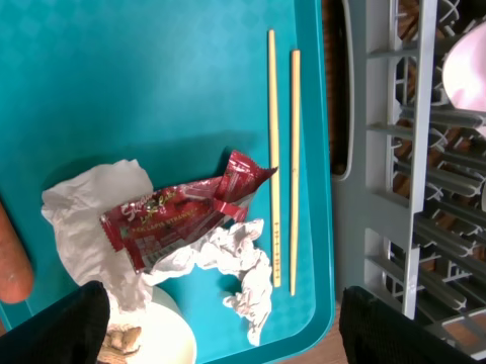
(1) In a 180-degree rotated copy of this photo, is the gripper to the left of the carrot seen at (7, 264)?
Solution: yes
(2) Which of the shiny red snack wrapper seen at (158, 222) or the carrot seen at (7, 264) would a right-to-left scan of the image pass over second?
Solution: the carrot
